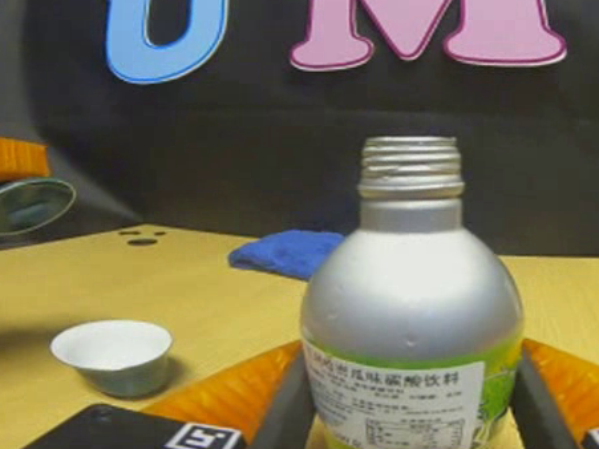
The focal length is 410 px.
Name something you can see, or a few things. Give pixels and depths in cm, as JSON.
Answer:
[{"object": "bottle", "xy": [411, 339], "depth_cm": 9.2}]

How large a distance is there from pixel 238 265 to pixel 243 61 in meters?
0.352

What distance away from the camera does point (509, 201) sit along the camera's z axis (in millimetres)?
515

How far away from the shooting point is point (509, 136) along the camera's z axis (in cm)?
47.7

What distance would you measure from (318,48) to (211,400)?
1.799 ft

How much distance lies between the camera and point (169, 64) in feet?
2.087

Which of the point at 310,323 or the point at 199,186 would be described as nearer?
the point at 310,323

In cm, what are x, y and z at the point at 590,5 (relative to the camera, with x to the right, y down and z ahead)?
(36.1, -34.1, 34.8)

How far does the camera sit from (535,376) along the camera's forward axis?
3.98 inches

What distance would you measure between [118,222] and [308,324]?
0.822 meters

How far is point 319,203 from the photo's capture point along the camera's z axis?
63.5 cm

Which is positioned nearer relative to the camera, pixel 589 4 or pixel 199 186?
pixel 589 4

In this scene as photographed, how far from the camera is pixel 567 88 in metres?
0.414

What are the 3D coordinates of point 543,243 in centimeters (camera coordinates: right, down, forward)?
(35.7, 3.6, 51.7)

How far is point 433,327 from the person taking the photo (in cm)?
9.1

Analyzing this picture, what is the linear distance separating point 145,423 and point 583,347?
31.6 centimetres

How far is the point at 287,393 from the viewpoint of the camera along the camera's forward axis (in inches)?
4.40
